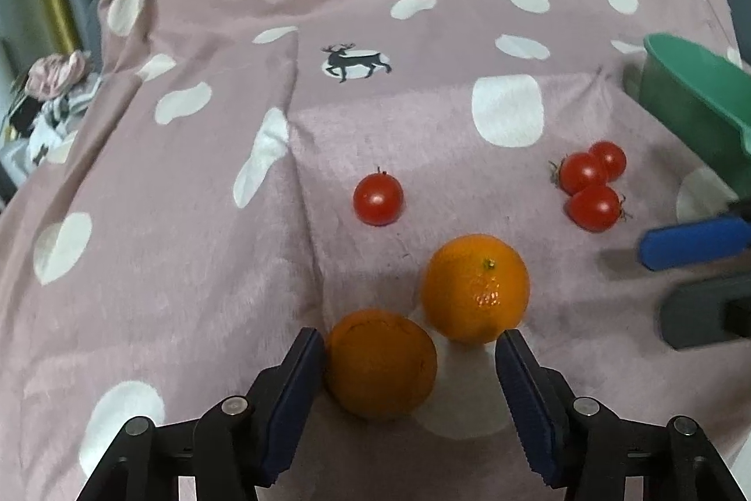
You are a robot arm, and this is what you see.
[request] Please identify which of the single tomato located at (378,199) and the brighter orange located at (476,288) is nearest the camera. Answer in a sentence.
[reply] Pretty sure it's the brighter orange.
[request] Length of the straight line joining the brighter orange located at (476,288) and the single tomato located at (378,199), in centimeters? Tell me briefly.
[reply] ~8 centimetres
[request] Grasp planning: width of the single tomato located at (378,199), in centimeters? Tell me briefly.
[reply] Somewhere near 3 centimetres.
